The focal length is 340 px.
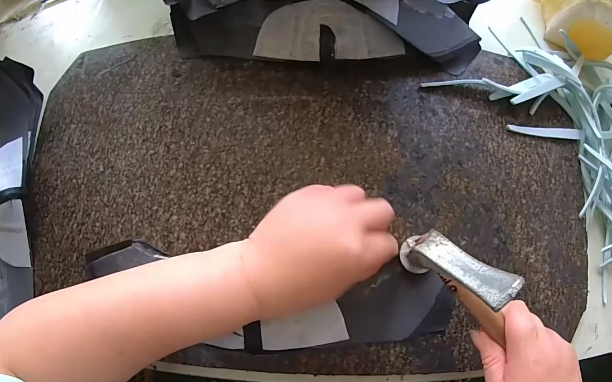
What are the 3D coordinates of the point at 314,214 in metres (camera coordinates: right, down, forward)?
(0.005, 0.014, 0.215)

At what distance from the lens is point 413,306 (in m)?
0.269

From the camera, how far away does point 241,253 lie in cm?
21.9

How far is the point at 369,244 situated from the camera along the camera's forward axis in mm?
212

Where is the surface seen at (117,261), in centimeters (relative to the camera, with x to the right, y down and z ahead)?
(-17.5, 5.8, 27.6)

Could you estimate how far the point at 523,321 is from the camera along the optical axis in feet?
0.606

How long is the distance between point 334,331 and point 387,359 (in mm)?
56

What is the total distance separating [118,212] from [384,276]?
0.258 m

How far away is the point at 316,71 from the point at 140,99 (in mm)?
187

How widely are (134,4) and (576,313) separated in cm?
67.7

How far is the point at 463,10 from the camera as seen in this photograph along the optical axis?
1.046 feet

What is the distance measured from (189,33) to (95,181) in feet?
0.599

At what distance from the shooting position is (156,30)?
0.369 metres

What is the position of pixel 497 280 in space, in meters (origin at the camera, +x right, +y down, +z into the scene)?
(0.092, 0.041, 0.143)

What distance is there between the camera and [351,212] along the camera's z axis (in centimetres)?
21.7

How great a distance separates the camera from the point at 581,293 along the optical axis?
0.884 feet

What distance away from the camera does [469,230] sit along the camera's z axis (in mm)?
287
